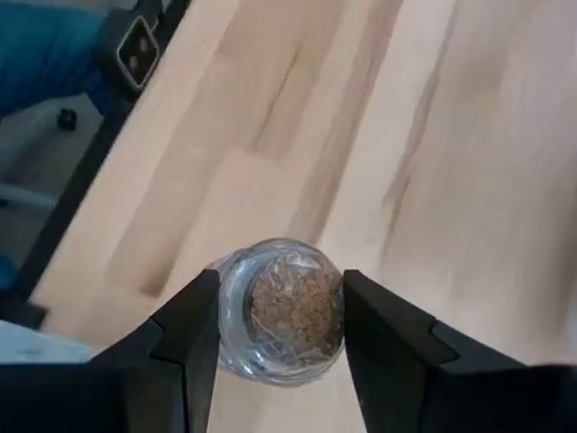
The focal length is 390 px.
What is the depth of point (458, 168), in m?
0.289
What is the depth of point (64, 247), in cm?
29.7
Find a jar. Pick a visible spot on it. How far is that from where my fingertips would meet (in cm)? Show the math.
Where the fingertips would meet: at (281, 284), depth: about 10.9 cm
Jar: at (281, 306), depth: about 9.5 cm
Forward = object depth - fingertip depth = 9.5 - 10.9 = -1.4 cm
Right of the fingertips: about -0.1 cm
Down from the fingertips: about 0.3 cm
Distance = sqrt(forward^2 + right^2 + down^2) = sqrt((-1.4)^2 + (-0.1)^2 + 0.3^2) = 1.4 cm
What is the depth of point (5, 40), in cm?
64.9
